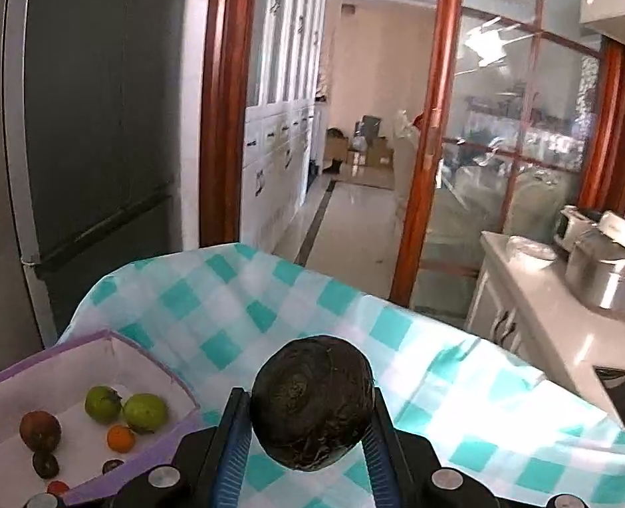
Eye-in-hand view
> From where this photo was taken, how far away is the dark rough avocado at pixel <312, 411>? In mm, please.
104 mm
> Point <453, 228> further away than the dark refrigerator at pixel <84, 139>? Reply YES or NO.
YES
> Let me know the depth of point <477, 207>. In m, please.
1.484 m
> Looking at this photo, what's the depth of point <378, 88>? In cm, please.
549.6 cm
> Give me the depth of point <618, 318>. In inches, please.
33.0 in
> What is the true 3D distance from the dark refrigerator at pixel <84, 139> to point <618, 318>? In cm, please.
140.8 cm
